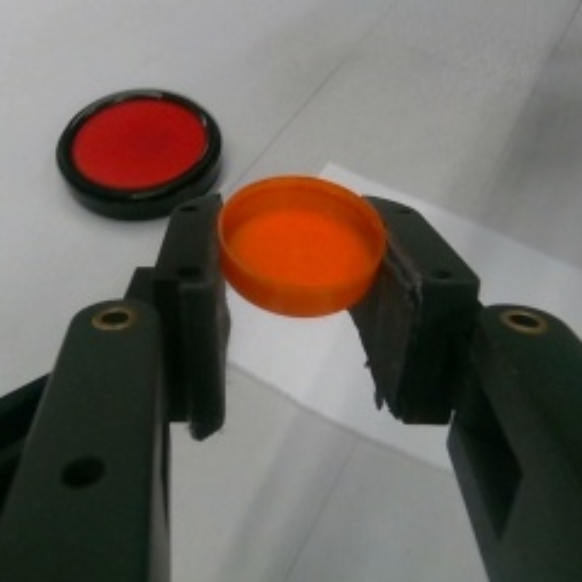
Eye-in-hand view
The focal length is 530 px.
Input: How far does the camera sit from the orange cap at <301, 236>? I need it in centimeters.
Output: 8.0 cm
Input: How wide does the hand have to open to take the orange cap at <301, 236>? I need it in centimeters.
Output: 2.5 cm
